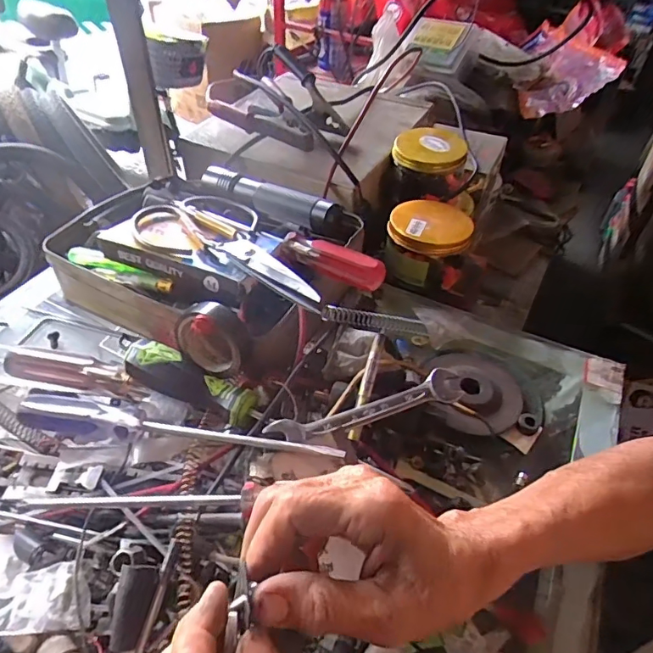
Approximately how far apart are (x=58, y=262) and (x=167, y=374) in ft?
0.57

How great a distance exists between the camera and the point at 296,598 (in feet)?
0.65

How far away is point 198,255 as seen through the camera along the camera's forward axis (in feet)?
1.35

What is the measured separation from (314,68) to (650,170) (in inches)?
64.57

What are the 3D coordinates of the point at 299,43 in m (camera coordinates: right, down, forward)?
(-0.066, -0.699, 1.222)

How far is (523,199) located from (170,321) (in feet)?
2.29

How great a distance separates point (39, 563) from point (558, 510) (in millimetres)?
307

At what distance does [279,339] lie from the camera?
1.269ft

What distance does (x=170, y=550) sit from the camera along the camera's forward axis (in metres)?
0.28

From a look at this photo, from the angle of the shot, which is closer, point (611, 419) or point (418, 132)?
point (611, 419)

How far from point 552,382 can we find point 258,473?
0.895 ft

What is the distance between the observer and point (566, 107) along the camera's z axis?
904 millimetres

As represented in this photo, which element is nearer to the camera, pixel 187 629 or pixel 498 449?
pixel 187 629

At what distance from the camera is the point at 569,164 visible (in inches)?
39.56

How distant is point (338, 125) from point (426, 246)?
204 mm

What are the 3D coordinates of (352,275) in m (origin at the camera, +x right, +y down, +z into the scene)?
(0.021, -0.042, 0.404)

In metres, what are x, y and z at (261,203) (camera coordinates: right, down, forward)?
(-0.061, -0.117, 0.467)

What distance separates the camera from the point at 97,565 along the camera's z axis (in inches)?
11.84

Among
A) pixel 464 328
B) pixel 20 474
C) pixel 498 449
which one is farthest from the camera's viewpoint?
pixel 464 328

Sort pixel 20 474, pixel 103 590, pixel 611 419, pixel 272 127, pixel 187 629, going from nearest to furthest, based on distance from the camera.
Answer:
pixel 187 629 < pixel 103 590 < pixel 20 474 < pixel 611 419 < pixel 272 127

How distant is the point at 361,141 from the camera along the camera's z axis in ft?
1.95

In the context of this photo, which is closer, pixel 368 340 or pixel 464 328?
pixel 368 340

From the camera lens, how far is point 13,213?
208.1 centimetres
